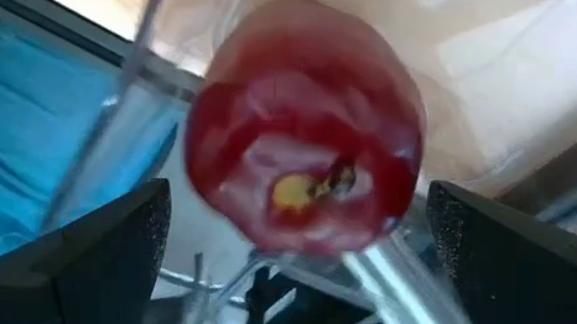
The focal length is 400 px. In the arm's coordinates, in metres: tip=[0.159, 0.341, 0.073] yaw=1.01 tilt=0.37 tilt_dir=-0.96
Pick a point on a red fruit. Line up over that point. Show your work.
Red fruit: at (303, 140)
Going straight down, the gripper lands at: (317, 64)
Gap right in the picture ≈ -0.001 m
Gap up in the picture ≈ 0.022 m, after correcting for the viewing angle (in raw pixels, the point is below the landing spot)
Picture right, in the arm's axes = (cos(yaw), sin(yaw)) = (cos(1.01), sin(1.01)) = (0.532, 0.847)
Picture up, in the arm's axes = (-sin(yaw), cos(yaw)) = (-0.847, 0.532)
Move = gap right * picture right + gap up * picture up = -0.001 * (0.532, 0.847) + 0.022 * (-0.847, 0.532) = (-0.019, 0.011) m
New position = tip + move = (0.159, 0.341) + (-0.019, 0.011) = (0.140, 0.352) m
Length of the move = sqrt((-0.019)^2 + 0.011^2) = 0.022 m
Already lined up (within 0.02 m)? 0.022 >= 0.02, so no
